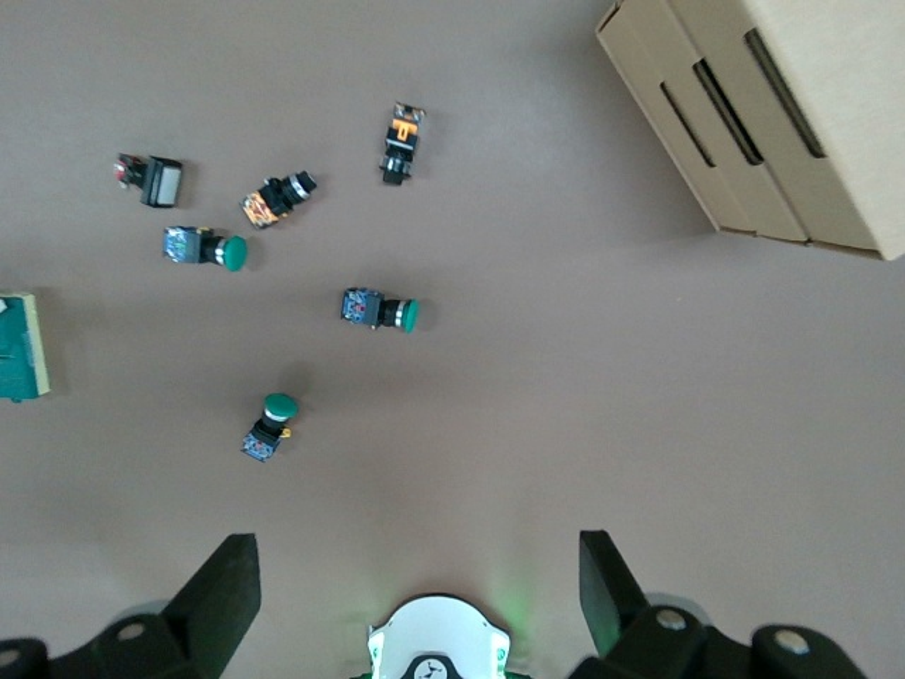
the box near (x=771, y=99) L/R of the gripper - right
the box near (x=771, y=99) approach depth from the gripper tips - 20.0 centimetres
